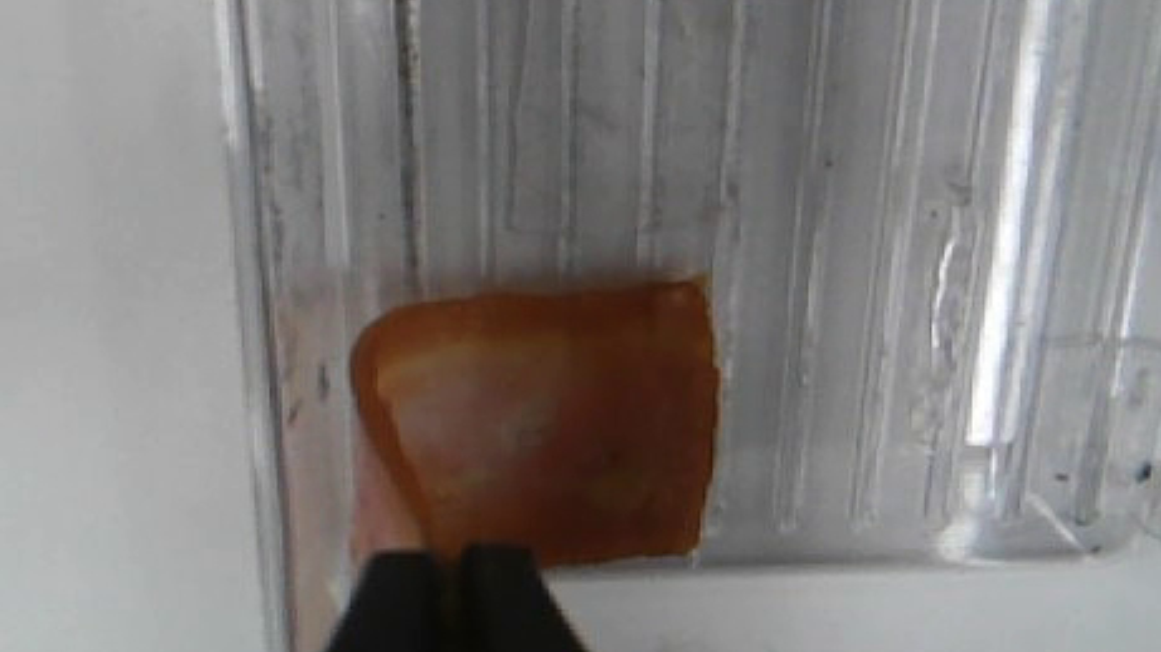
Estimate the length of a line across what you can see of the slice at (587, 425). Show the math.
Actual size ≈ 4.9 cm
Edge pixels: (367, 441), (713, 416)
Size in the image = √((713 - 367)² + (441 - 416)²) = 347 px
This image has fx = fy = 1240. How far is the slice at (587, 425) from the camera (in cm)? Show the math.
Distance from the camera = focal length · actual size / size in the image = 1240 · 4.9 / 347 = 17.5 cm
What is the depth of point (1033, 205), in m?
0.171
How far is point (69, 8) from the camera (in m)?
0.159
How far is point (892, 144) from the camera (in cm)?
16.8
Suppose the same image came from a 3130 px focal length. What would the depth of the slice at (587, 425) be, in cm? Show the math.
Distance from the camera = focal length · actual size / size in the image = 3130 · 4.9 / 347 = 44.2 cm
